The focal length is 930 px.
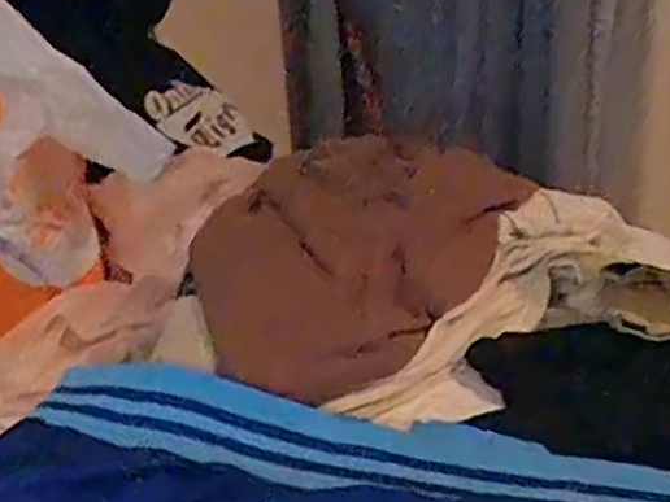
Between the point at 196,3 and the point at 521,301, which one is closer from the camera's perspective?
the point at 521,301

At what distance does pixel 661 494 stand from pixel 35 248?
40.6 centimetres

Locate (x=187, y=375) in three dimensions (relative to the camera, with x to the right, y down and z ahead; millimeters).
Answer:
(-85, 72, 538)

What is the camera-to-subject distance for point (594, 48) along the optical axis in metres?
0.505

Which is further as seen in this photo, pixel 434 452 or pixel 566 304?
pixel 566 304

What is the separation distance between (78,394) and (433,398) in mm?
216

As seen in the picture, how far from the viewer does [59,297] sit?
1.985 feet

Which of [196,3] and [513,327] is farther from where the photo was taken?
[196,3]

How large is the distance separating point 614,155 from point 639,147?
28 mm

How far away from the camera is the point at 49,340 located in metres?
0.597

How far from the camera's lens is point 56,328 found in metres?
0.601

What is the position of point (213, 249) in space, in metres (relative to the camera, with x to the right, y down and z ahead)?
(-0.077, -0.001, 0.592)

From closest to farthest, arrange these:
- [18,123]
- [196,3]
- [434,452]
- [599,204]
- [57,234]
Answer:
[434,452], [18,123], [57,234], [599,204], [196,3]

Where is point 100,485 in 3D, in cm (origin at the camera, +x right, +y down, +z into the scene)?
(-12.2, 12.3, 48.7)

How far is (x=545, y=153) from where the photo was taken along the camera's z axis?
0.708 m

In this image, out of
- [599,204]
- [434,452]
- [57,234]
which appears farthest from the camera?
[599,204]

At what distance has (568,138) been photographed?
2.192ft

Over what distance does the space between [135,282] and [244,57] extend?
328mm

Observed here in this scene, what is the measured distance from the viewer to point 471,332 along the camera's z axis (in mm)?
624

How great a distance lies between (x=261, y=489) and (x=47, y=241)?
24.5 centimetres

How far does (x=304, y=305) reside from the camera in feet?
1.923

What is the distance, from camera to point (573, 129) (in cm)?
64.6
